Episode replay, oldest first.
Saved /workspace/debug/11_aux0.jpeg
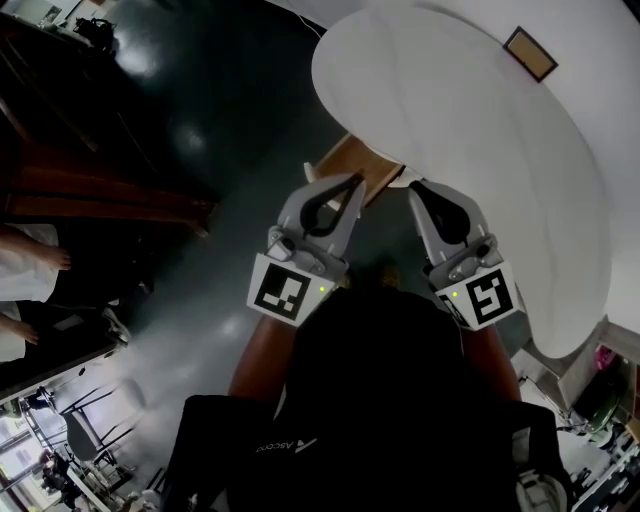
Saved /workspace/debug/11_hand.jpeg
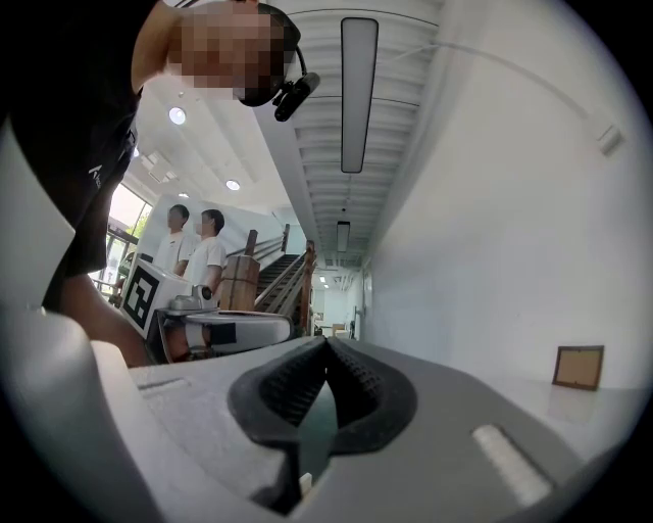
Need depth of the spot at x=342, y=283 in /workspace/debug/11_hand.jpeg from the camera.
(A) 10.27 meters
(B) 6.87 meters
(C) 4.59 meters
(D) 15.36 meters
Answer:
C
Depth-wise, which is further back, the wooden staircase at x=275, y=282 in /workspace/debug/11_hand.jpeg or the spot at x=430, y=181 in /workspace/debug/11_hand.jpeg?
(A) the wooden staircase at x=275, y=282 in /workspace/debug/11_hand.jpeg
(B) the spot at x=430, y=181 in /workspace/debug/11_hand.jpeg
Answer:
A
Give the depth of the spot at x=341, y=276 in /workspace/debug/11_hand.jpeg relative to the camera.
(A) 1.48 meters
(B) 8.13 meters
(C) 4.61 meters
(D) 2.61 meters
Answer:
C
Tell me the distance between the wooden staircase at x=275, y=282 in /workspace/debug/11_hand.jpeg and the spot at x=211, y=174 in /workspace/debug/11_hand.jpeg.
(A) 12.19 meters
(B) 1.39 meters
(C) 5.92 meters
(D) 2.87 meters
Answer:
D
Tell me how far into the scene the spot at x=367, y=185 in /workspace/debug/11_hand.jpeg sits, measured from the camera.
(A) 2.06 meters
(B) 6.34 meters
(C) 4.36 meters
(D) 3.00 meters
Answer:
A
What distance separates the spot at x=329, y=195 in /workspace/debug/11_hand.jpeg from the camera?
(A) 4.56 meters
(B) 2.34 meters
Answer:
B
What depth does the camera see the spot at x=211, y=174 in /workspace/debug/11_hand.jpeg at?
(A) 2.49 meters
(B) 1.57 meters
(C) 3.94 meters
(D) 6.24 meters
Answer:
A
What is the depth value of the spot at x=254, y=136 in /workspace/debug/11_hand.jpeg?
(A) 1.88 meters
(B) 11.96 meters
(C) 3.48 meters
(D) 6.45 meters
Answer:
A
